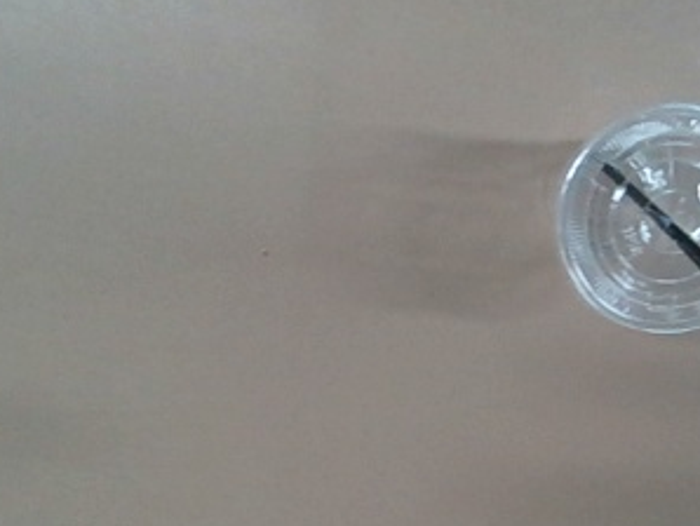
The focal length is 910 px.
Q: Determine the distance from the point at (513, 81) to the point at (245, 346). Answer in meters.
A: 0.220
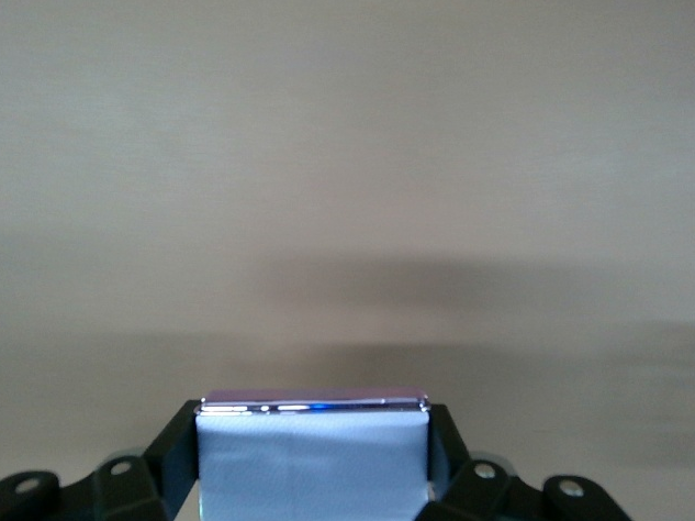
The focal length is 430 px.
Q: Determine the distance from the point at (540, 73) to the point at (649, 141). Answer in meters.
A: 0.082
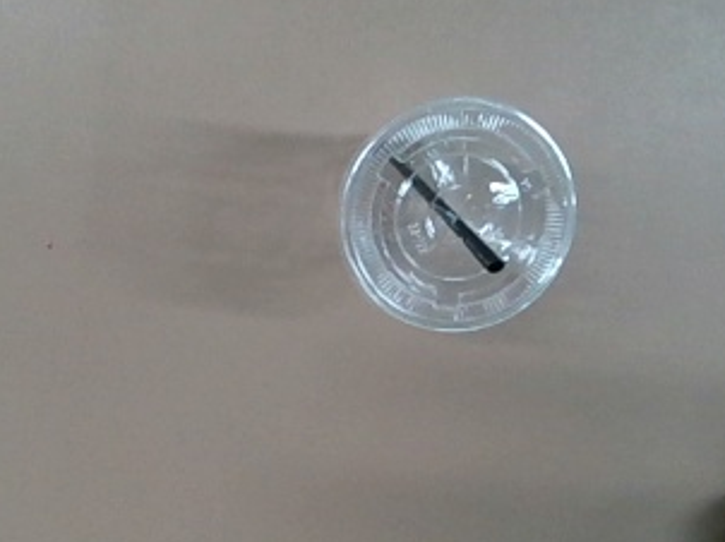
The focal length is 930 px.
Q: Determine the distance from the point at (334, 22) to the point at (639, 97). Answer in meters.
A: 0.175
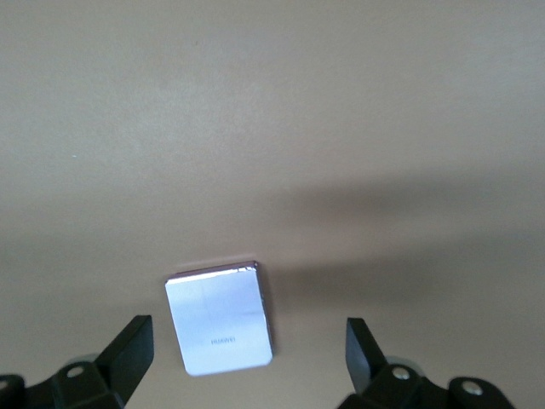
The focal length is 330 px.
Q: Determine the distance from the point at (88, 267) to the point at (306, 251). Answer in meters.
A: 0.186
